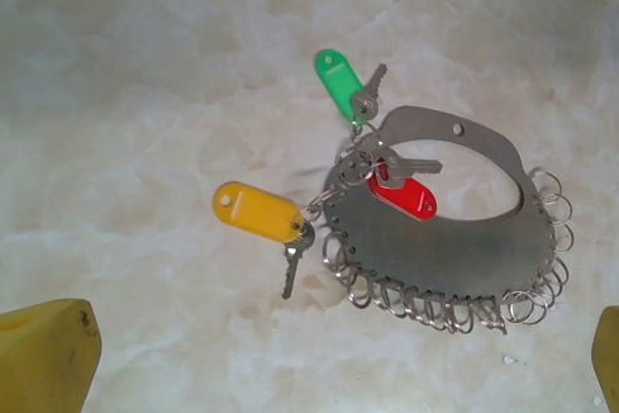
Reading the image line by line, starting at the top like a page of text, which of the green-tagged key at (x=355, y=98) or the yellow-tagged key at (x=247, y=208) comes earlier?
The green-tagged key.
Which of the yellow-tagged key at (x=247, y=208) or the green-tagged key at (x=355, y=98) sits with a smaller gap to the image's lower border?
The yellow-tagged key.
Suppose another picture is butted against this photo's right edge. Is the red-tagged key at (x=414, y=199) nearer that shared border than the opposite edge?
Yes.
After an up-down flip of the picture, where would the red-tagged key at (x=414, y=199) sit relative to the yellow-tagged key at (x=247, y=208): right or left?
Right.
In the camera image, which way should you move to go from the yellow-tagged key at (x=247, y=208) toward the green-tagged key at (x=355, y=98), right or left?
Right.
